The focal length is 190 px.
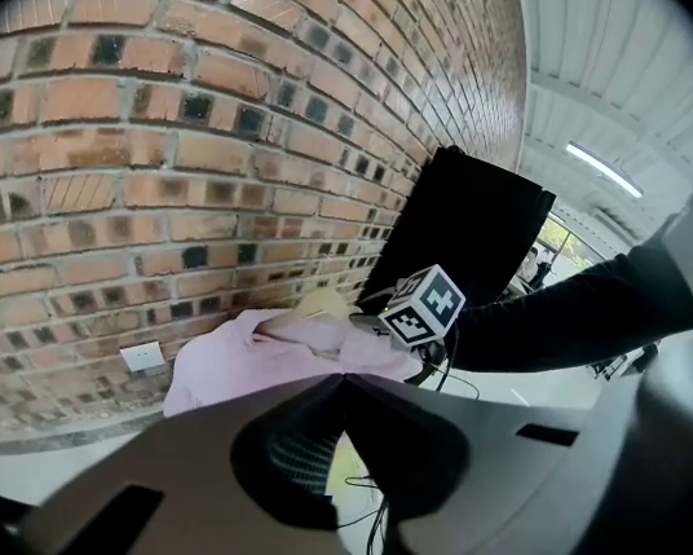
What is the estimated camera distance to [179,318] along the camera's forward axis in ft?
1.086

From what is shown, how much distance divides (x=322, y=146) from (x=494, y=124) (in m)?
1.347

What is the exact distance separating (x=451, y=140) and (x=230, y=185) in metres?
0.821

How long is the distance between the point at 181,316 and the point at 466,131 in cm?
120.5

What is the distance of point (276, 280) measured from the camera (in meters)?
0.471

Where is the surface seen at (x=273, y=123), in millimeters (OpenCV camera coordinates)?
(-116, -245, 251)

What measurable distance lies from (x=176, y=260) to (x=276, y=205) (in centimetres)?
20.7

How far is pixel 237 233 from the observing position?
330 millimetres

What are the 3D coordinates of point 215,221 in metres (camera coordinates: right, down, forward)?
(-0.222, -0.094, 0.287)

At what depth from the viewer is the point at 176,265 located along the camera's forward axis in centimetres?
27.6

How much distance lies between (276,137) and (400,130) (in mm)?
348

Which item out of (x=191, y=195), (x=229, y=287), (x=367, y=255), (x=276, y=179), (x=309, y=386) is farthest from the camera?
(x=367, y=255)

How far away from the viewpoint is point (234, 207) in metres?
0.297

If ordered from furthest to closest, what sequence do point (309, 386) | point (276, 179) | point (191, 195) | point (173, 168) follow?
point (276, 179) > point (191, 195) > point (173, 168) > point (309, 386)

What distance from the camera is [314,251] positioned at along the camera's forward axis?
507 millimetres

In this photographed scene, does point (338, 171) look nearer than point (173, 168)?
No

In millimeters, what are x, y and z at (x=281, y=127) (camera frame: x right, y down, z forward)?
(-106, -246, 264)

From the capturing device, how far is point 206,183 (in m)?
0.241

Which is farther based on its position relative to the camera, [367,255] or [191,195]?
[367,255]

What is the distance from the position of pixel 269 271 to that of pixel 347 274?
316 mm

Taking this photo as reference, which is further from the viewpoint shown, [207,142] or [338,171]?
[338,171]

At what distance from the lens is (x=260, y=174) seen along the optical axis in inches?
11.49

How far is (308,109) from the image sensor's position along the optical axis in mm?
270
